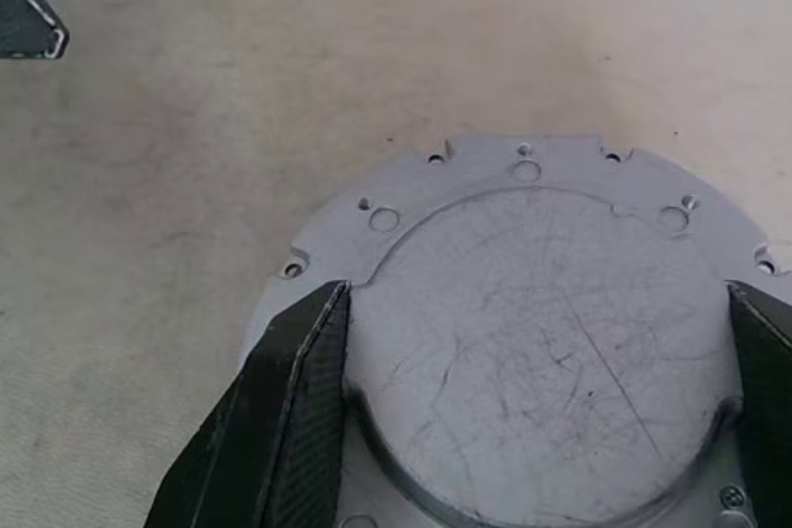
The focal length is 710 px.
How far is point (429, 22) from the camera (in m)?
0.178
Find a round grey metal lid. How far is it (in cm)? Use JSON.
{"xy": [544, 380], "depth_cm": 9.4}
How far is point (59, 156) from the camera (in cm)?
15.1
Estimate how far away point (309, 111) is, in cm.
16.0
